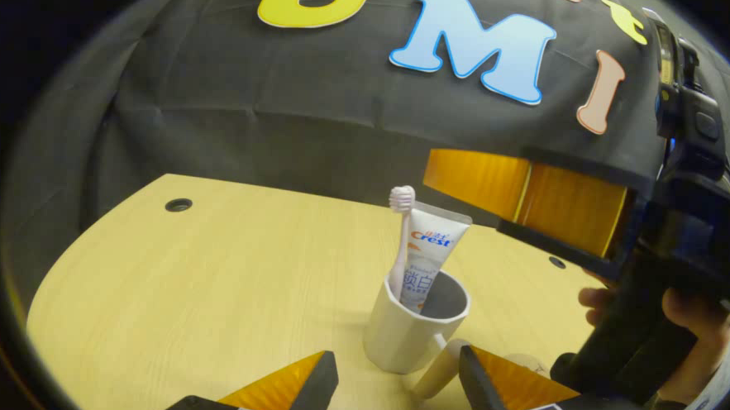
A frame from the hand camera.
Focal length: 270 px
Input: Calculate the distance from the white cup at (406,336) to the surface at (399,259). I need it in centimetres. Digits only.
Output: 7.9
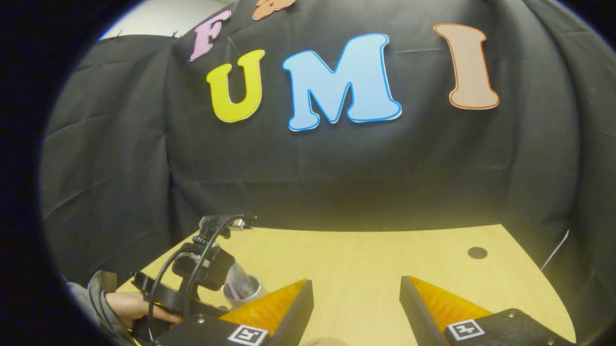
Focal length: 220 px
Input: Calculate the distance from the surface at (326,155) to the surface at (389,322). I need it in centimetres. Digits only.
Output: 51.1
